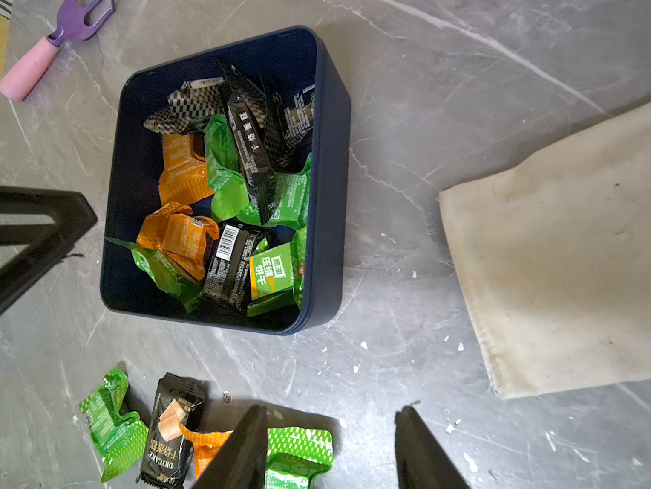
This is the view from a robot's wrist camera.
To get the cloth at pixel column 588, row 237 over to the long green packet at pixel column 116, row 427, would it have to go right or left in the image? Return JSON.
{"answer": "left"}

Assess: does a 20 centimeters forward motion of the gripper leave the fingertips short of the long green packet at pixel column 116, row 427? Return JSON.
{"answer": false}

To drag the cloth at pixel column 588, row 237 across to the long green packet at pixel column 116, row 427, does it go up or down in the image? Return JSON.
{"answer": "down"}

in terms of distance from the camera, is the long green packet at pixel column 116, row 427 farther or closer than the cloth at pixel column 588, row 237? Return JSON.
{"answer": "farther"}

